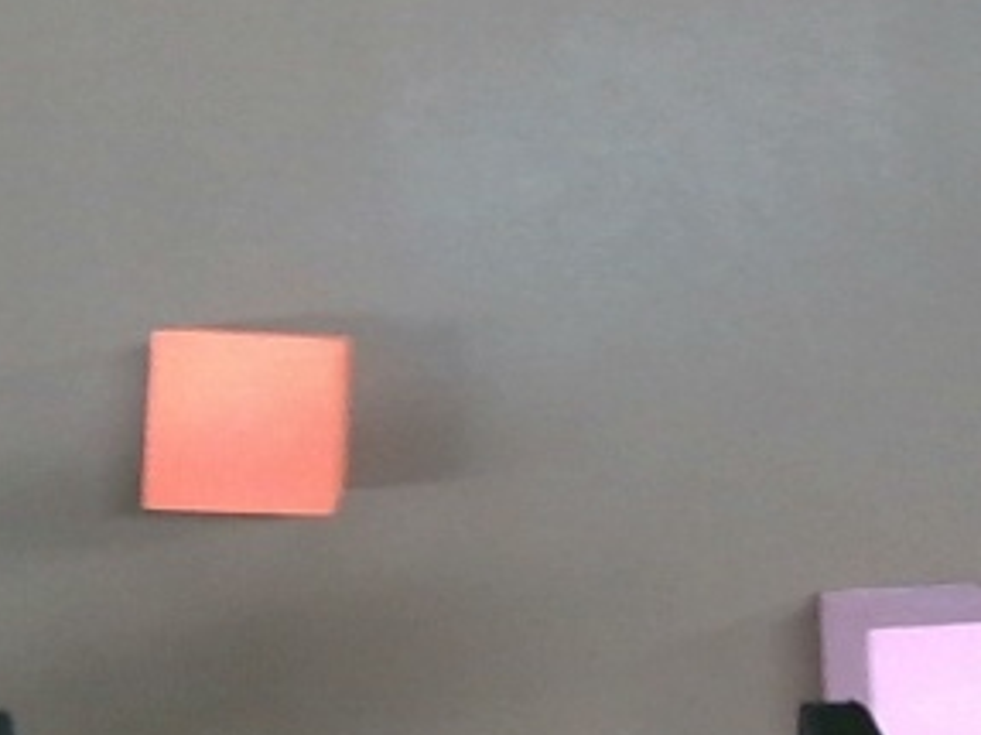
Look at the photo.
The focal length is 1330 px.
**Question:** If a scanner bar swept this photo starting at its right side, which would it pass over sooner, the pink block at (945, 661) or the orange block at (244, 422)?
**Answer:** the pink block

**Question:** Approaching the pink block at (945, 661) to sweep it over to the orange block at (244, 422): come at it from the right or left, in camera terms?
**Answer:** right

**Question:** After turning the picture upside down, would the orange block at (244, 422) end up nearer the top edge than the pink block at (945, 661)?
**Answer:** no

